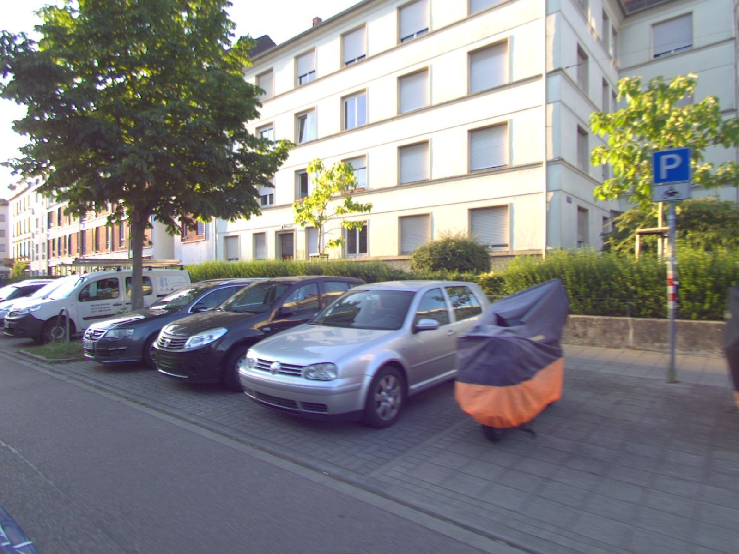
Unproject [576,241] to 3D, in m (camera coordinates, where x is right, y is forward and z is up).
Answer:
(7.64, 17.37, 1.30)

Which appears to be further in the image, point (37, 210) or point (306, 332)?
point (37, 210)

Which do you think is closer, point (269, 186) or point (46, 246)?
point (269, 186)

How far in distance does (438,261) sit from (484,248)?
5.93ft

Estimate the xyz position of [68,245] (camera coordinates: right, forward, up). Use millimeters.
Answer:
(-35234, 52485, 3550)

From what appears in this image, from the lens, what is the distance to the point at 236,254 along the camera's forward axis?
28245 mm

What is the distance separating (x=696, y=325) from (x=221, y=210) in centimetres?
918

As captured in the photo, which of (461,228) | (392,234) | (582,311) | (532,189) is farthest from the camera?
(392,234)

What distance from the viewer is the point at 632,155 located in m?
9.55

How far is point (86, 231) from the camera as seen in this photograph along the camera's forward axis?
4787cm

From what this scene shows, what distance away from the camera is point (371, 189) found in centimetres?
2130

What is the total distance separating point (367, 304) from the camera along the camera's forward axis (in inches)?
266

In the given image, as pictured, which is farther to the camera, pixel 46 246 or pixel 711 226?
pixel 46 246

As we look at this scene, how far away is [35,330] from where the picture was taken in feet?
34.5

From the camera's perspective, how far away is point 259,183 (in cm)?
1068

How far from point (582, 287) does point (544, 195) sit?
803cm

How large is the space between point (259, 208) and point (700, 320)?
8602mm

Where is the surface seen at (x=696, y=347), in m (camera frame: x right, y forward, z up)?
(5.45, 7.93, -1.14)

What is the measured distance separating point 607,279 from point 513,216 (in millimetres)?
8468

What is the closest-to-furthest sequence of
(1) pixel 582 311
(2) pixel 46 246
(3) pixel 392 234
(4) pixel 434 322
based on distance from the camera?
(4) pixel 434 322, (1) pixel 582 311, (3) pixel 392 234, (2) pixel 46 246

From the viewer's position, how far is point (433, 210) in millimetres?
19212

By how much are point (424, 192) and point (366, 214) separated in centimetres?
321

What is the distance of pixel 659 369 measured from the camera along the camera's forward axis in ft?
22.5
